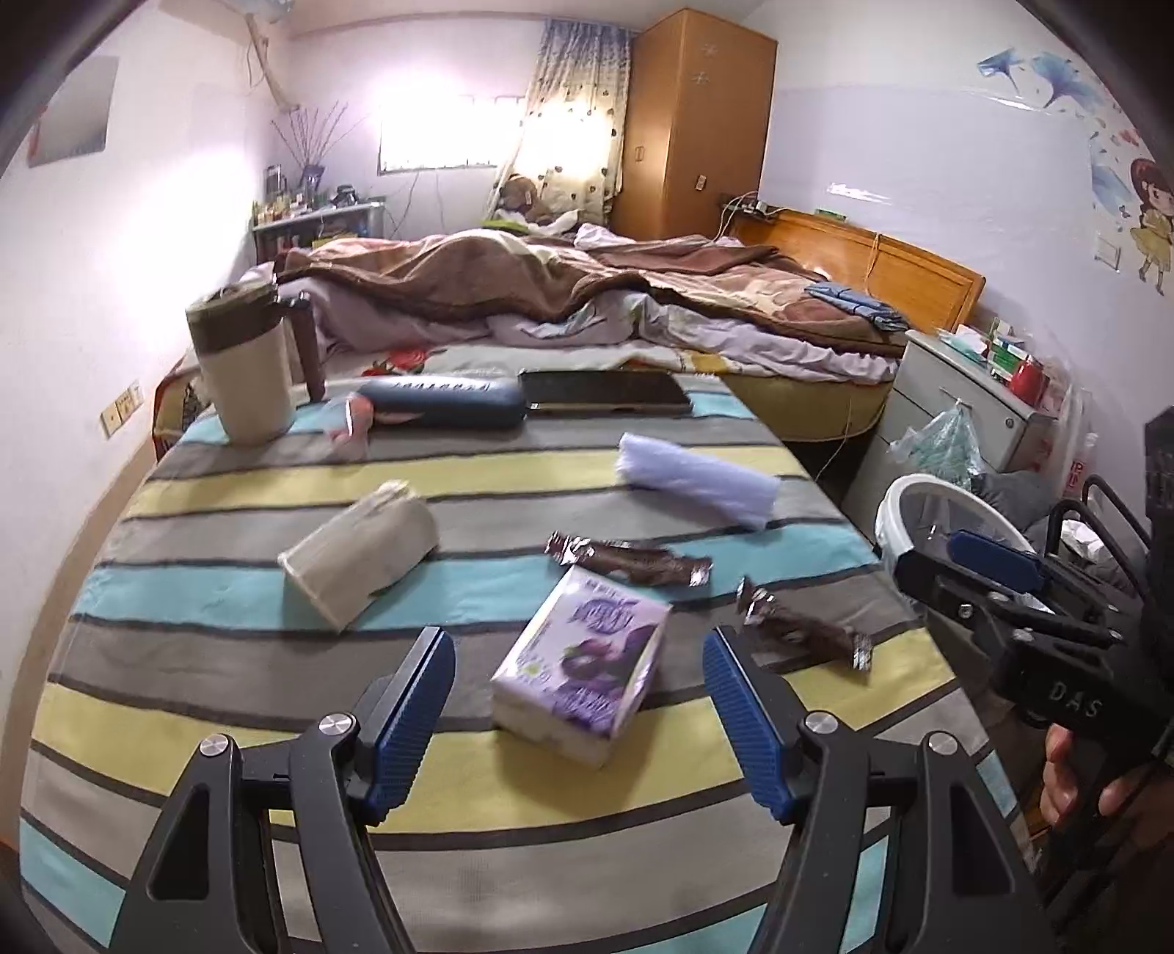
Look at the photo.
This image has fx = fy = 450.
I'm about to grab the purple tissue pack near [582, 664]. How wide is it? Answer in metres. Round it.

Something like 0.05 m.

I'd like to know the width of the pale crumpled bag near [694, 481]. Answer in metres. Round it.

Looks like 0.03 m.

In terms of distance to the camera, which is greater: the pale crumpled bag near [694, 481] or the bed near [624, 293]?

That would be the bed.

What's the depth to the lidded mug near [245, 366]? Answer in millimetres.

Somewhere near 266 mm.

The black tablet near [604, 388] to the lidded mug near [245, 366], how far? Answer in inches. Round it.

Estimated: 13 in.

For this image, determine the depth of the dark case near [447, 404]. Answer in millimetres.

339 mm or so.

